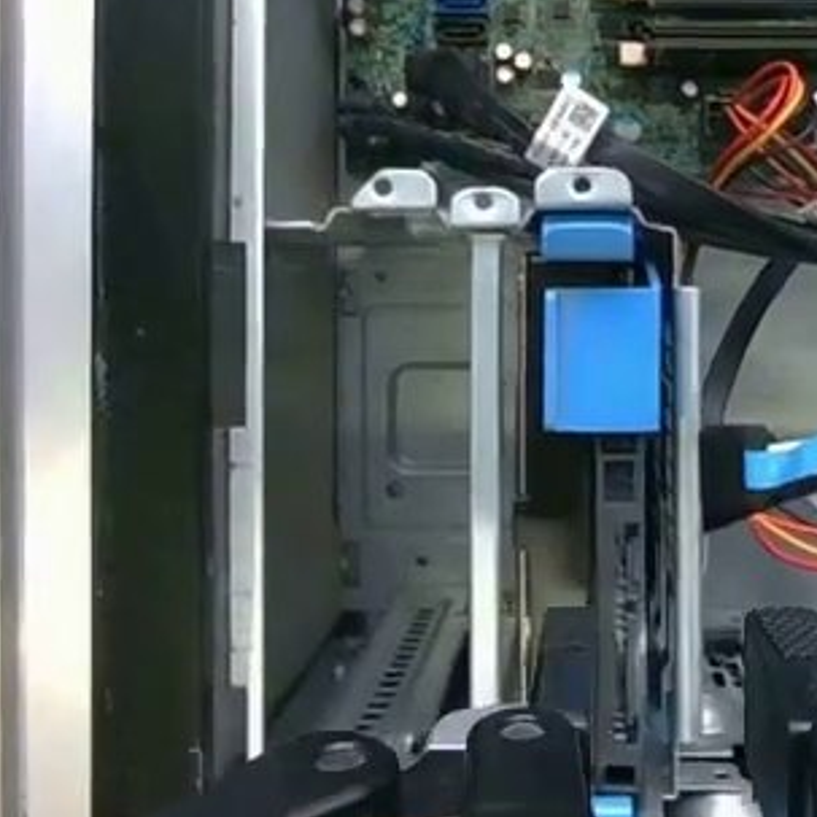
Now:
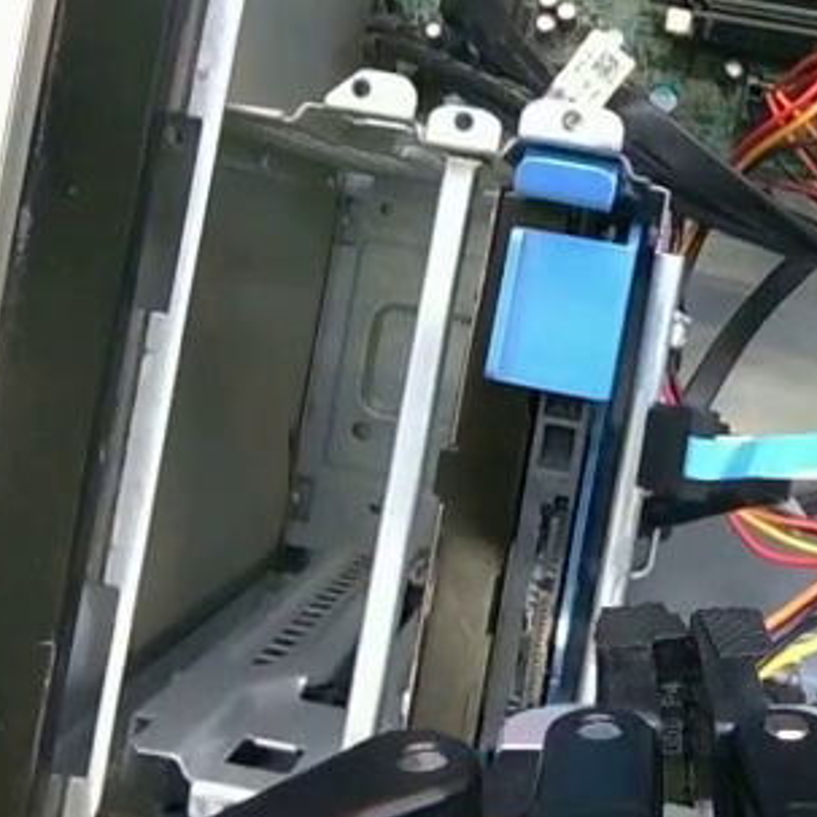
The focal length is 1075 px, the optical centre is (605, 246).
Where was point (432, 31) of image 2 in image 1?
[399, 100]
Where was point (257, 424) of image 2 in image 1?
[304, 504]
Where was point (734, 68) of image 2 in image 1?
[690, 89]
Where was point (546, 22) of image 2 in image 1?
[504, 74]
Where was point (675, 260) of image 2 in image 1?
[693, 291]
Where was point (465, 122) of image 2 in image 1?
[484, 201]
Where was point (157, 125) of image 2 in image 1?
[207, 256]
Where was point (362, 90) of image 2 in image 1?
[384, 188]
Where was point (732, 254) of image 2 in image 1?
[717, 261]
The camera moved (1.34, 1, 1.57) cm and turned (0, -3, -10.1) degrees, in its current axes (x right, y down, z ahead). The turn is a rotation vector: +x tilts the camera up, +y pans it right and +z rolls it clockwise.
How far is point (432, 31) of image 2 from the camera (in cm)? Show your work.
Same point in image 1: (399, 100)
Lens distortion: small
Corrected for the turn = (399, 100) rotated by (0, 3, 10.1) degrees = (485, 72)
Shift in x = 485 - 432 = 53 px
Pixels from centre = 485 - 605 = -120 px
Depth = (focal length × move right - pixels from centre × move ahead) / shift = (1075 × 1.34 - (-120) × 1.57) / 53 = (1440.5 - (-188.4)) / 53 = 1628.9 / 53 = 30.7 cm
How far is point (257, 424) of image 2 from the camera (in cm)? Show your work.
Same point in image 1: (304, 504)
Lens distortion: small
Corrected for the turn = (304, 504) rotated by (0, 3, 10.1) degrees = (324, 449)
Shift in x = 324 - 257 = 67 px
Pixels from centre = 324 - 605 = -281 px
Depth = (focal length × move right - pixels from centre × move ahead) / shift = (1075 × 1.34 - (-281) × 1.57) / 67 = (1440.5 - (-441.17)) / 67 = 1881.67 / 67 = 28.1 cm
